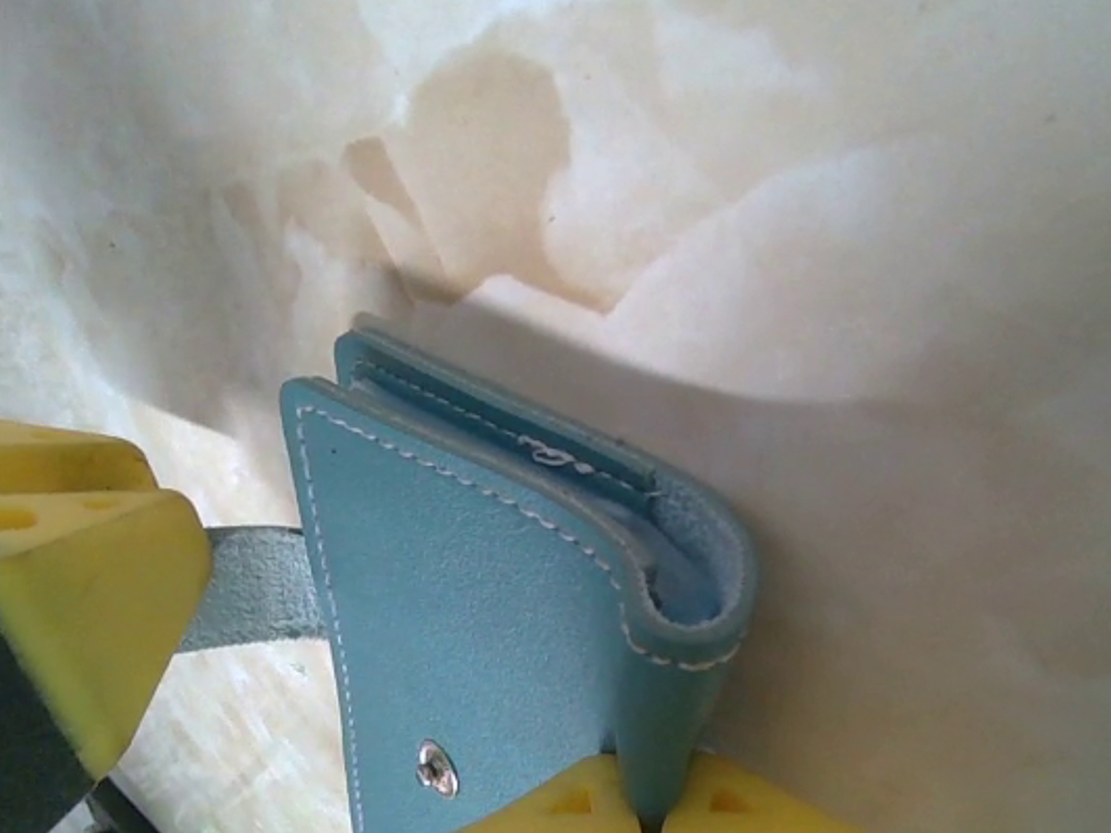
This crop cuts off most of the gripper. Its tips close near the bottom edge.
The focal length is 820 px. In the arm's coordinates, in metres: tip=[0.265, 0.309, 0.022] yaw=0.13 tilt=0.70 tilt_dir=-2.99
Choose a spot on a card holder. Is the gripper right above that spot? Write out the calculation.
Card holder: pixel (504, 612)
Spot straight below the gripper: (717, 746)
Offset right in the picture ~ -0.017 m
Offset up in the picture ~ 0.020 m
Picture right, in the arm's axes = (cos(yaw), sin(yaw)) = (cos(0.13), sin(0.13)) = (0.992, 0.130)
Picture up, in the arm's axes = (-sin(yaw), cos(yaw)) = (-0.130, 0.992)
Move = offset right * picture right + offset up * picture up = -0.017 * (0.992, 0.130) + 0.020 * (-0.130, 0.992) = (-0.019, 0.018) m
Target = tip + move = (0.265, 0.309) + (-0.019, 0.018) = (0.246, 0.327) m
Distance to move = sqrt((-0.019)**2 + 0.018**2) = 0.026 m
Lined up (within 0.02 m)? 0.026 >= 0.02, so no
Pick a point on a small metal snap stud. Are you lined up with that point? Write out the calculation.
Small metal snap stud: pixel (435, 767)
Spot straight below the gripper: (717, 746)
Offset right in the picture ~ -0.035 m
Offset up in the picture ~ -0.013 m
Picture right, in the arm's axes = (cos(yaw), sin(yaw)) = (cos(0.13), sin(0.13)) = (0.992, 0.130)
Picture up, in the arm's axes = (-sin(yaw), cos(yaw)) = (-0.130, 0.992)
Move = offset right * picture right + offset up * picture up = -0.035 * (0.992, 0.130) + (-0.013) * (-0.130, 0.992) = (-0.033, -0.017) m
Target = tip + move = (0.265, 0.309) + (-0.033, -0.017) = (0.232, 0.292) m
Distance to move = sqrt((-0.033)**2 + (-0.017)**2) = 0.037 m
Lined up (within 0.02 m)? 0.037 >= 0.02, so no
